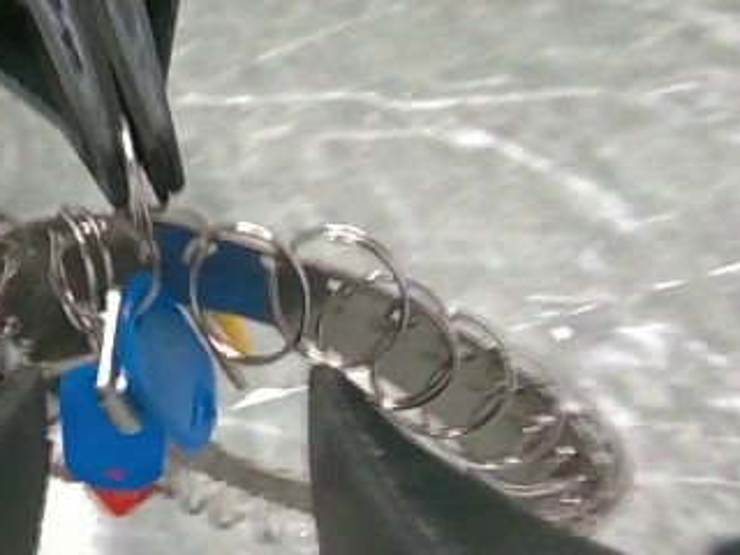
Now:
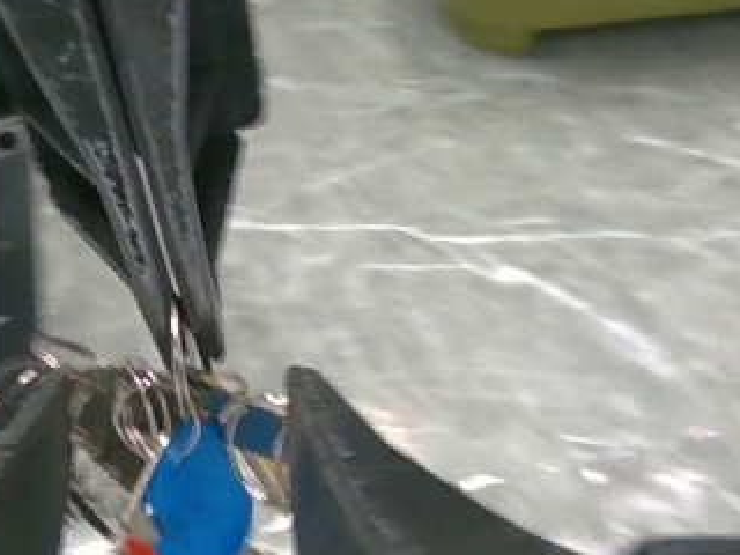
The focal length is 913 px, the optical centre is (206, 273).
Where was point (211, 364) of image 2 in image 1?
moved
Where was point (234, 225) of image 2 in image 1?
[184, 100]
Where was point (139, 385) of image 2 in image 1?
moved
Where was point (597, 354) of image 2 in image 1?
[559, 213]
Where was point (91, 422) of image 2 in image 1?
moved
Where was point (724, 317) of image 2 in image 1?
[684, 170]
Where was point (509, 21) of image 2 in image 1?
out of view
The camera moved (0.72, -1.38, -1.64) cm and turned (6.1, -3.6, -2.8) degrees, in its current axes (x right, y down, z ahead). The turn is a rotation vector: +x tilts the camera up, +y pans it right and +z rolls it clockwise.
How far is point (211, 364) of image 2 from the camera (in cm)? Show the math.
Same point in image 1: it moved, so can't triangulate
Estimated depth ≈ 17.9 cm
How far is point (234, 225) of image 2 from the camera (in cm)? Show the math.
Same point in image 1: (184, 100)
Lens distortion: small
With the camera's turn undone = (184, 100) rotated by (-6.1, 3.6, 2.8) degrees = (247, 200)
Parallax in y = 200 − 225 = -25 px
Pixels from centre = 200 − 273 = -73 px
Depth = (focal length × move down − pixels from centre × move ahead) / parallax = (913 × (-1.38) − (-73) × (-1.64)) / (-25) = (-1259.94 − 119.72) / (-25) = -1379.66 / (-25) = 55.2 cm
